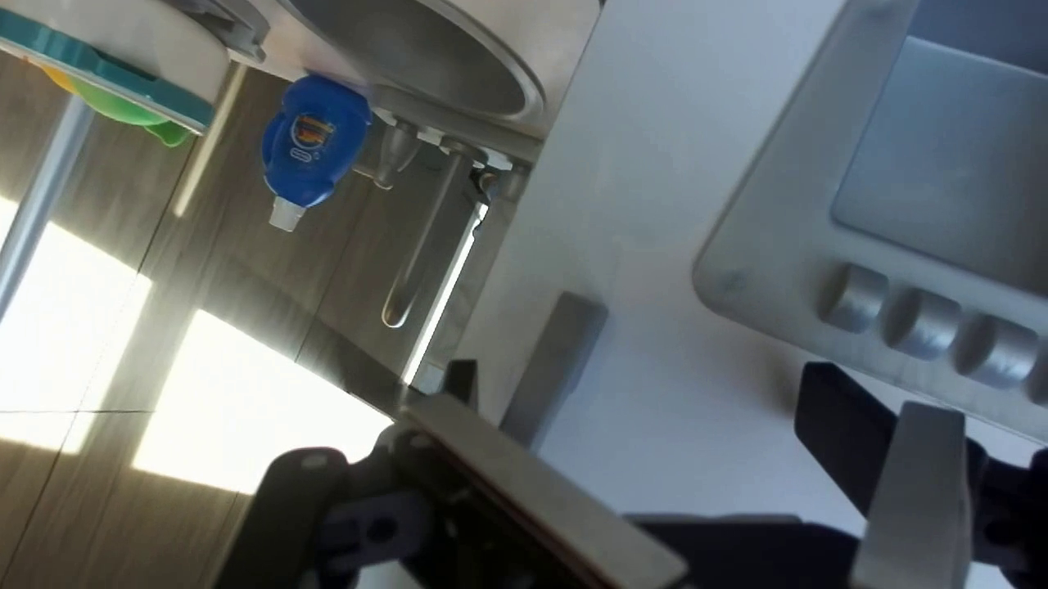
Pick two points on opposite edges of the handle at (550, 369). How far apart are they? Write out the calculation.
Physical size: about 1.5 cm
Endpoints: (528, 359), (579, 382)
Size in pixels = sqrt((579 - 528)^2 + (382 - 359)^2) = 56 px
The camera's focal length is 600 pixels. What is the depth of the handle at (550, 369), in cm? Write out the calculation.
Depth = focal length * physical size / size in pixels = 600 * 1.5 / 56 = 16.1 cm
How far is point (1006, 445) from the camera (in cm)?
15.3
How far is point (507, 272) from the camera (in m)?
0.164
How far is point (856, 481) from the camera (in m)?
0.136
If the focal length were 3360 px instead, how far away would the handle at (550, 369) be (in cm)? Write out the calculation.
Depth = focal length * physical size / size in pixels = 3360 * 1.5 / 56 = 90.0 cm
